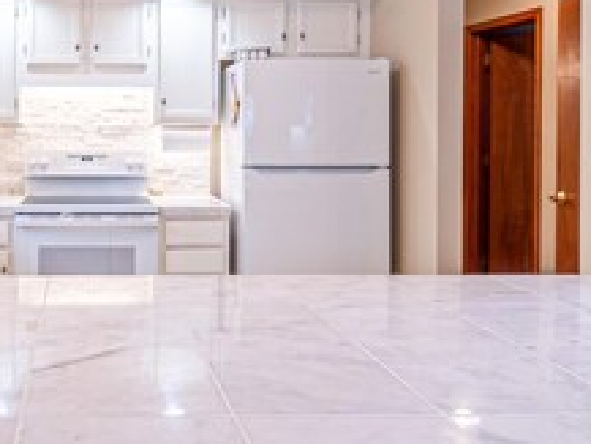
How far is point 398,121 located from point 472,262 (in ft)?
5.55

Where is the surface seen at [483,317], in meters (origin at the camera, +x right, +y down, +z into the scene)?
(0.36, 0.19, 1.70)

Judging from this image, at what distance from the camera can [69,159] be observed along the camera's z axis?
3.85 m

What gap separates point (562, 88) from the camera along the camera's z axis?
4.59 m

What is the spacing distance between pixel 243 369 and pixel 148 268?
2.59 metres

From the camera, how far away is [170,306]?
1.60 metres

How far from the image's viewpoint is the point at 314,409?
1.07 m

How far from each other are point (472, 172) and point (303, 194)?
6.24 feet

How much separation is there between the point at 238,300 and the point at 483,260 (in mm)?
4006

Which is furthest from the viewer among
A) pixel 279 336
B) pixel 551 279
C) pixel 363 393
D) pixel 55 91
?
pixel 55 91

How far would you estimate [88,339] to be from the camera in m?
1.31

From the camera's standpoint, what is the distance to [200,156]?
4.38 m

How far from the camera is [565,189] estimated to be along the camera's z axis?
15.1 ft

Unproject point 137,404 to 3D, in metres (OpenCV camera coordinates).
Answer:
(-0.22, 0.25, 1.02)

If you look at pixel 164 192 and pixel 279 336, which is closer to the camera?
pixel 279 336

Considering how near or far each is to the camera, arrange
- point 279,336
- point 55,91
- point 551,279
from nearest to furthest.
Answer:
1. point 279,336
2. point 551,279
3. point 55,91

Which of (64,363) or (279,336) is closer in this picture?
(64,363)

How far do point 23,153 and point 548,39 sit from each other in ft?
10.3

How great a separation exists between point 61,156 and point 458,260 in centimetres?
210

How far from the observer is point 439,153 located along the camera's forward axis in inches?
147

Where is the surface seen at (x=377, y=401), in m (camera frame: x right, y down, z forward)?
(0.10, 0.25, 1.13)

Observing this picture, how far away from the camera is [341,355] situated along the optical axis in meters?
1.35

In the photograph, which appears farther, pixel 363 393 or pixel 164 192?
pixel 164 192
